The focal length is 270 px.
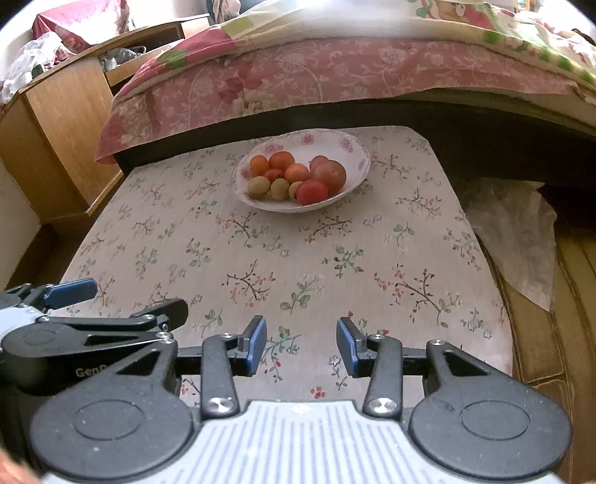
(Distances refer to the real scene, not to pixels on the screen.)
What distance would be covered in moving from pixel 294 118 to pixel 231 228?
23.7 cm

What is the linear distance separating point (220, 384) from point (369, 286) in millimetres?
207

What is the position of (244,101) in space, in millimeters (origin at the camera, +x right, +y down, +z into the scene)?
(-96, -270, 417)

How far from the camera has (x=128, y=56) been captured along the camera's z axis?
2.467ft

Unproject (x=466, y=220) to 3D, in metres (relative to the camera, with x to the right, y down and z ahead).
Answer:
(0.193, -0.044, 0.280)

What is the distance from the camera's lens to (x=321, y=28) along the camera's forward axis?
0.33m

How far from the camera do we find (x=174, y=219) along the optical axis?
37.5 centimetres

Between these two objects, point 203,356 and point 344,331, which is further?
point 344,331

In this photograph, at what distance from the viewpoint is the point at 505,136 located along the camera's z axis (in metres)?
0.38

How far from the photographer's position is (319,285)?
266 mm

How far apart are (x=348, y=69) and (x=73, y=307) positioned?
0.56 meters

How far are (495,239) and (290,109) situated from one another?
503 mm

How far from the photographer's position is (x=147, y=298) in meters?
0.29

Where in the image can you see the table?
(93, 313)

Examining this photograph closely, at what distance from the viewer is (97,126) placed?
71.8cm

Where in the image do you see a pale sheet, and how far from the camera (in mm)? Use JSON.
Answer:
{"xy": [514, 231], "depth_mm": 516}

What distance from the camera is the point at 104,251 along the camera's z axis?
36.3cm

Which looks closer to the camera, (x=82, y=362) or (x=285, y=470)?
(x=285, y=470)

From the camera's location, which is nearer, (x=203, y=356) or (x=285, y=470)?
(x=285, y=470)
